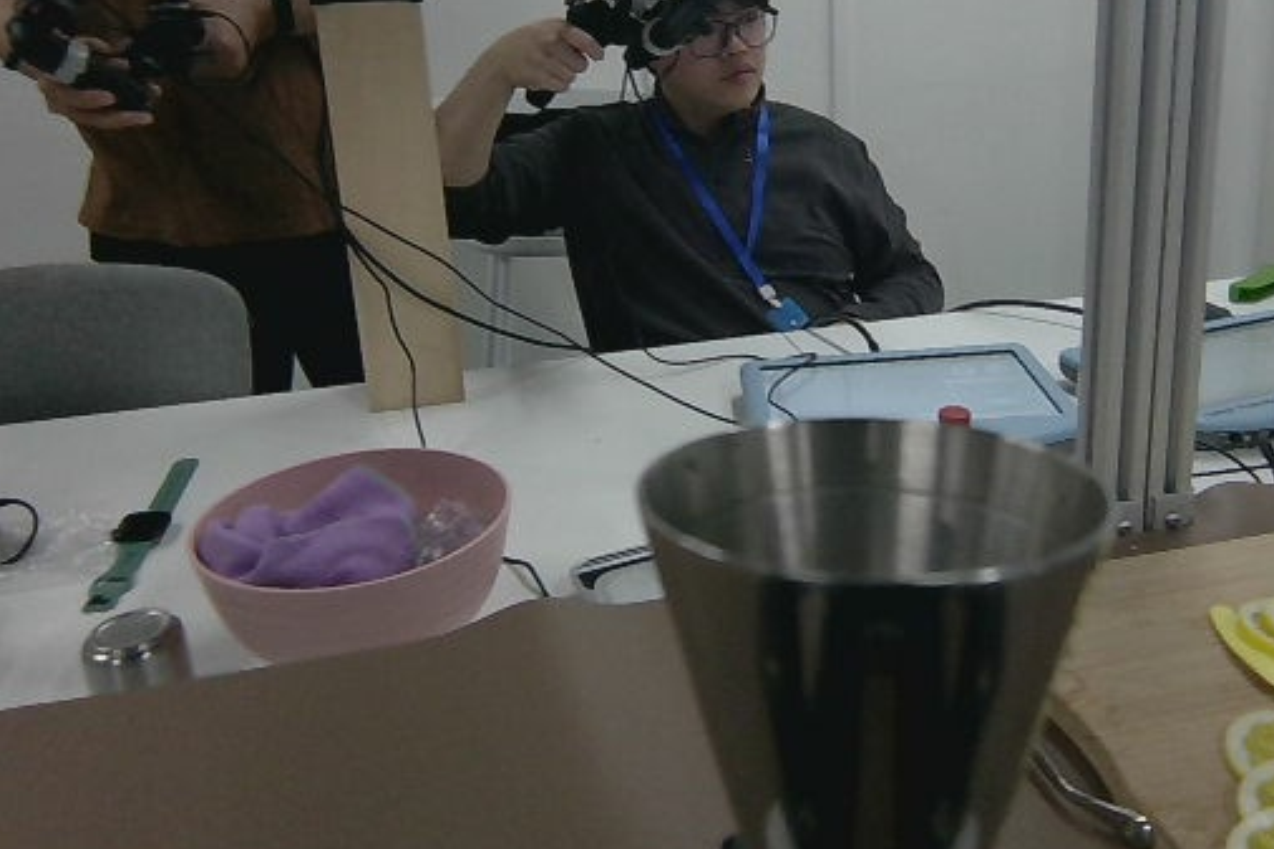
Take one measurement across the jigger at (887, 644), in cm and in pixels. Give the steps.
Physical span: about 5.6 cm
Endpoints: (681, 644), (1063, 644)
Apparent span = 1063 - 681 = 382 px
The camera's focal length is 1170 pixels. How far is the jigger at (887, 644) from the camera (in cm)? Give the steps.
Depth = focal length * physical span / apparent span = 1170 * 5.6 / 382 = 17.2 cm
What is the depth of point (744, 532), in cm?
19.4
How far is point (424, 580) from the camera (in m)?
0.675
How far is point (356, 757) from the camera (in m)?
0.510
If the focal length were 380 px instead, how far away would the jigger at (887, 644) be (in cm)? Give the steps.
Depth = focal length * physical span / apparent span = 380 * 5.6 / 382 = 5.6 cm
